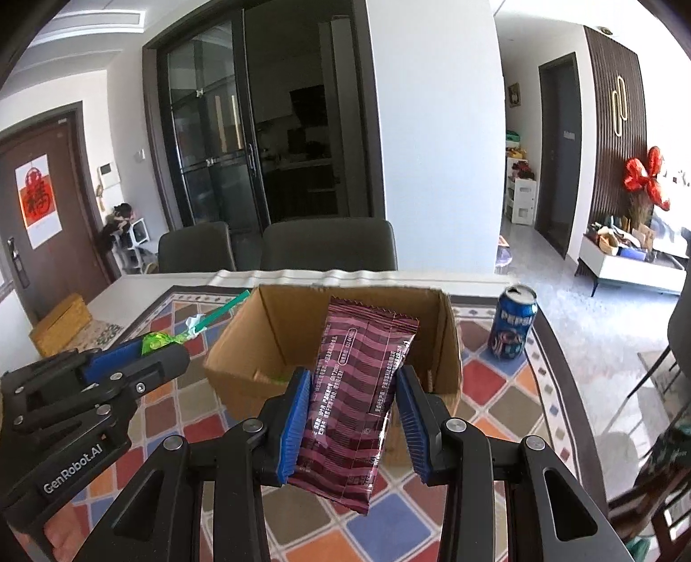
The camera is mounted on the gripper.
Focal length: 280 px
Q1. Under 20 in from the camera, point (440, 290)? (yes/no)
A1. Yes

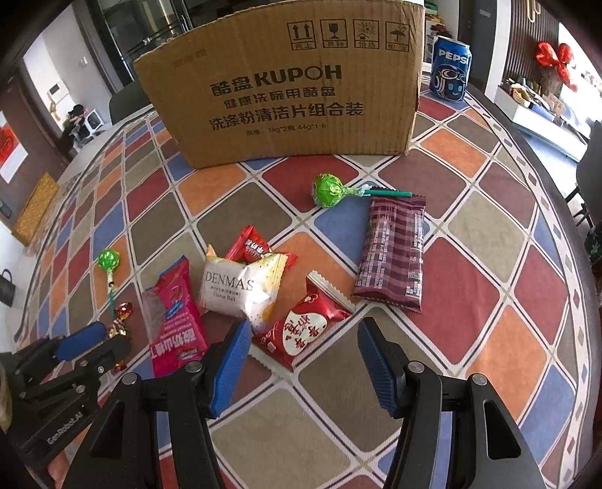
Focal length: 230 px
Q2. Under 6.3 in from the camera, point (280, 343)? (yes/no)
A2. Yes

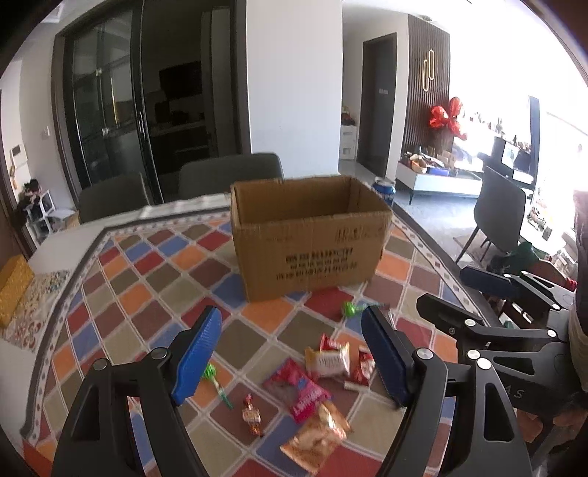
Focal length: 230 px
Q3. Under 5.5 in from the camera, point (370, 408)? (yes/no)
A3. No

